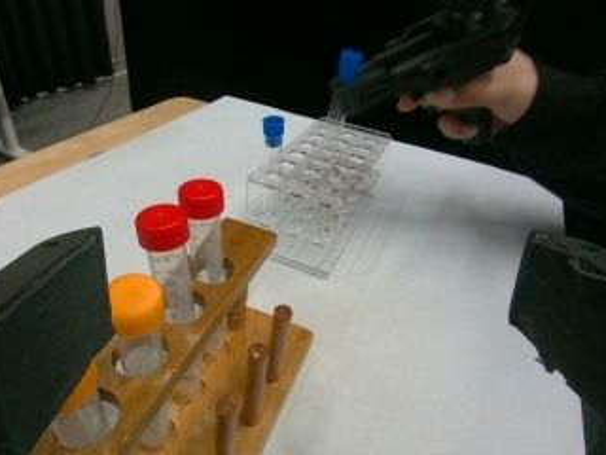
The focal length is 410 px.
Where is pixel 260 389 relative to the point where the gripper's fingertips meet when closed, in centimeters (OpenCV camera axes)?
(-2.2, 7.2, 8.7)

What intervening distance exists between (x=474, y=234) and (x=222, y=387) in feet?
0.989

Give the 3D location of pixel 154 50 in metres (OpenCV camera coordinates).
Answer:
(-0.526, -0.625, 1.410)

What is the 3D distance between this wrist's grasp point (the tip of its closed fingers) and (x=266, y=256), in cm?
12.1

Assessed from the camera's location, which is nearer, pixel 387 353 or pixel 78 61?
pixel 387 353

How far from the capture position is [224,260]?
0.726ft

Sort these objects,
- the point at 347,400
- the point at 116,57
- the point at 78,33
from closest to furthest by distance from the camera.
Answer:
the point at 347,400, the point at 78,33, the point at 116,57

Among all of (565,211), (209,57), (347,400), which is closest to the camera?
(347,400)

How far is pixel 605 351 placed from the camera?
0.072 m

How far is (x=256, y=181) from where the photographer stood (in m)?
0.321

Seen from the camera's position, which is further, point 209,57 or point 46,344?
point 209,57

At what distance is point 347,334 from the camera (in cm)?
29.9

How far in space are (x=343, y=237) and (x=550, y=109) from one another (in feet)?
0.632

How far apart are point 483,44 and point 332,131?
123 millimetres

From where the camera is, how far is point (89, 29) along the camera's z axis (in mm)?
2257

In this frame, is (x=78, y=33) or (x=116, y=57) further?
(x=116, y=57)

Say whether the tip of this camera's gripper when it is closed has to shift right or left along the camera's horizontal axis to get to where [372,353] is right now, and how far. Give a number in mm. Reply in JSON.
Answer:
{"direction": "right", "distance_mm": 46}

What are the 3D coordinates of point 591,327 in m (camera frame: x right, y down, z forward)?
(0.049, 0.017, 0.074)

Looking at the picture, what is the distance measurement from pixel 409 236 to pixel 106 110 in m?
2.135

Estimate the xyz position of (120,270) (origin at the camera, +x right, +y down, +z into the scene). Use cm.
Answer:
(-14.7, 3.4, 31.9)

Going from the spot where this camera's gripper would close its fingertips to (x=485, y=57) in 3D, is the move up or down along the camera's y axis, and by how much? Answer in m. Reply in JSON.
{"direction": "up", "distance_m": 0.129}

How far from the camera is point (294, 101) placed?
1192mm

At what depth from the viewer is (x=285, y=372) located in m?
0.248

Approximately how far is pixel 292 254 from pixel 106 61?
2588 mm

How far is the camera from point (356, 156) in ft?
1.269

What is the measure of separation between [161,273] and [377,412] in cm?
16.2

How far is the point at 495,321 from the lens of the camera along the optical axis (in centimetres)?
33.0
